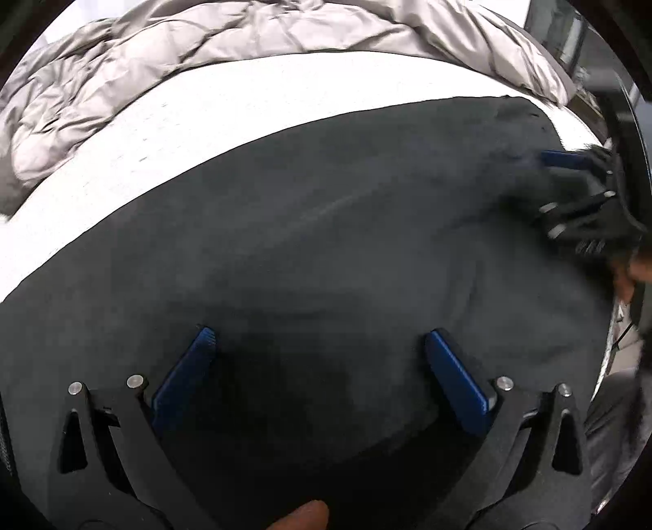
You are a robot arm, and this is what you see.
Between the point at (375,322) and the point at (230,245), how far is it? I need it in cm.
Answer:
8.6cm
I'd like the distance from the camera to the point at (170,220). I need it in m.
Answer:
0.140m
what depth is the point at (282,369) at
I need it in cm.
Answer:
10.9cm
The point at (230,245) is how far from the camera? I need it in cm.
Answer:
13.3cm
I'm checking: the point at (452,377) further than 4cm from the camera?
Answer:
yep
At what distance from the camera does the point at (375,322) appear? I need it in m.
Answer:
0.119m
